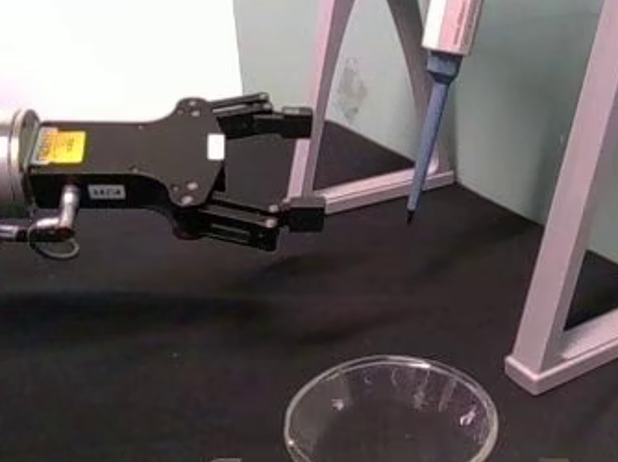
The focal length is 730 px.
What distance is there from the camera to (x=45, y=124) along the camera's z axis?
15.51 inches

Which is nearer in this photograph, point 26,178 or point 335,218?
point 26,178

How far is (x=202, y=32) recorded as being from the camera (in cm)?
110.3

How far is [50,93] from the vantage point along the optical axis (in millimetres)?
1060

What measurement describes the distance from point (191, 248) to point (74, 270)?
87 mm

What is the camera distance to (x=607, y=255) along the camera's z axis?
0.526m

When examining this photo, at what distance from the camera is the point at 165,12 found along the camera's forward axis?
107.0 centimetres

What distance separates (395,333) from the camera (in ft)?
1.476

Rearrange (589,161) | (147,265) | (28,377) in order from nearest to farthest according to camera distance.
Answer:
(589,161) < (28,377) < (147,265)

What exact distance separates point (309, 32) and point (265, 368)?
570 millimetres

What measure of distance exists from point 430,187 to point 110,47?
598mm

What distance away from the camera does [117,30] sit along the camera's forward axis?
1058 mm

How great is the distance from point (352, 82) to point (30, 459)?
0.565 meters

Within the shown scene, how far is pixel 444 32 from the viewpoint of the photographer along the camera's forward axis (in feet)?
1.357

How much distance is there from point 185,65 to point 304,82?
0.252 m

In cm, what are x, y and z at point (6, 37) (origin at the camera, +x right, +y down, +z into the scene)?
(-40.5, -26.0, 101.0)

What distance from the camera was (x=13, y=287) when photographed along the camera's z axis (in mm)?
535

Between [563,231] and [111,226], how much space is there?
0.390 m

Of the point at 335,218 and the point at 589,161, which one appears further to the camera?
the point at 335,218

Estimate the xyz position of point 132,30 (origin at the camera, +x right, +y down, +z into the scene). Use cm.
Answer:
(-25.1, -28.7, 106.5)

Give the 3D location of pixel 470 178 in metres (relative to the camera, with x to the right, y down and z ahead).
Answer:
(0.149, -0.048, 0.662)

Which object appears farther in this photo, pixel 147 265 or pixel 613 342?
pixel 147 265

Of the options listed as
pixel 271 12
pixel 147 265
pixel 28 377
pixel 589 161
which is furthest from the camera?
pixel 271 12
